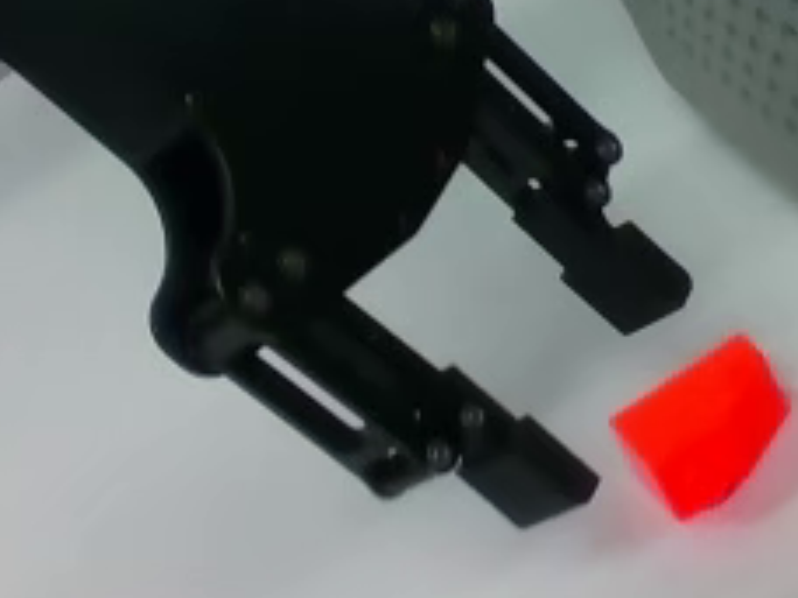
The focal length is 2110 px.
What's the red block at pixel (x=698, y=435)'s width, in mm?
Around 23 mm across.
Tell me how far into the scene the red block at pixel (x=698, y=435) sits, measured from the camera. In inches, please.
Maybe 15.5 in.
